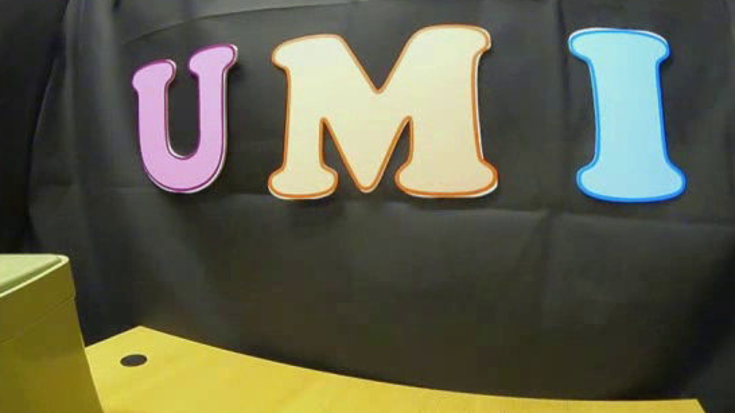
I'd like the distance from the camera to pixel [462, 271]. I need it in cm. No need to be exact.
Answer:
61 cm
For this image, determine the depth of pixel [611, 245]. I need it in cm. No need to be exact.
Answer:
53 cm
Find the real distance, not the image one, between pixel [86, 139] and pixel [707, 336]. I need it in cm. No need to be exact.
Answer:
126 cm
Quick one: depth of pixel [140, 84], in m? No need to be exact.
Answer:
0.80 m
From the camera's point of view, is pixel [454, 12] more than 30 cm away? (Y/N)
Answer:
Y
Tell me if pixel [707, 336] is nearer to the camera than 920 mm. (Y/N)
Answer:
Y
